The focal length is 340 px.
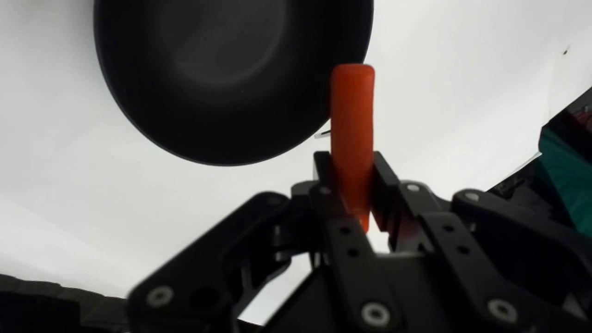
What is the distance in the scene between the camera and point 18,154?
0.251 metres

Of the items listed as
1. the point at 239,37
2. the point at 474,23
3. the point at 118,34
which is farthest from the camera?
the point at 474,23

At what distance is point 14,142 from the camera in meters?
0.246

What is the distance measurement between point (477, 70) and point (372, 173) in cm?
33.5

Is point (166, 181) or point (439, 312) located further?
point (166, 181)

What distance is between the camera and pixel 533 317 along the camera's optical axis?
0.224 feet

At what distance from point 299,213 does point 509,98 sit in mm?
461

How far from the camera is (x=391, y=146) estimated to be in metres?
0.432

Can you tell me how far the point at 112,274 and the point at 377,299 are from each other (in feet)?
1.265

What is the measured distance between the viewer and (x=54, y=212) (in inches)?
11.65

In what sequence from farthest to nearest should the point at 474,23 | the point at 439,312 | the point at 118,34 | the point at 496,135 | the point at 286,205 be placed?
the point at 496,135, the point at 474,23, the point at 118,34, the point at 286,205, the point at 439,312

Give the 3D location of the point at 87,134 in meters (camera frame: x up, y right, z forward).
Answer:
(0.026, -0.164, 0.265)

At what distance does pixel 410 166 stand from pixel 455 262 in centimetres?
41.2

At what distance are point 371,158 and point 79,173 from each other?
0.252 metres

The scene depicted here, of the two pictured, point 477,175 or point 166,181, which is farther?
point 477,175

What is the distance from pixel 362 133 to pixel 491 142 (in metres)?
0.464

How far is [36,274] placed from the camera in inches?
13.15

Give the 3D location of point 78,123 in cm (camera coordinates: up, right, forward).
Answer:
(3.4, -16.5, 25.6)

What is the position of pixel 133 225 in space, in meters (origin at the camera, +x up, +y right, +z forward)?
(-0.058, -0.166, 0.343)

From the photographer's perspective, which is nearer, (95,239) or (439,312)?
(439,312)

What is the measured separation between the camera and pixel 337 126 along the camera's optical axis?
0.146 metres

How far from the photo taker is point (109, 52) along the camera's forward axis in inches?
6.93

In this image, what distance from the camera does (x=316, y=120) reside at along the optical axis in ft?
0.874
